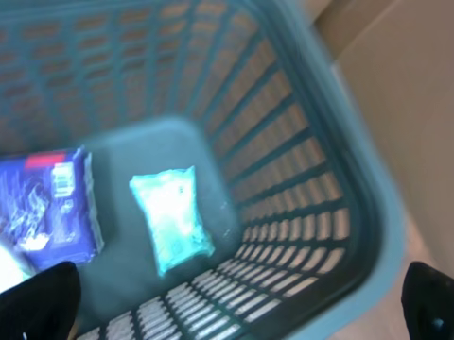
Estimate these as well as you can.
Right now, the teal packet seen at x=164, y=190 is 341 millimetres from the gripper tips.
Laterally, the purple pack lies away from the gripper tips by 225 millimetres to the left.
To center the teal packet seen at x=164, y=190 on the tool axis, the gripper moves 98 millimetres to the left and 137 millimetres down.
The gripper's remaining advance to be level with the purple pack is 215 millimetres.
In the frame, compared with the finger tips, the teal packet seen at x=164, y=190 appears higher.
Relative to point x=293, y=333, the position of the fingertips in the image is higher.
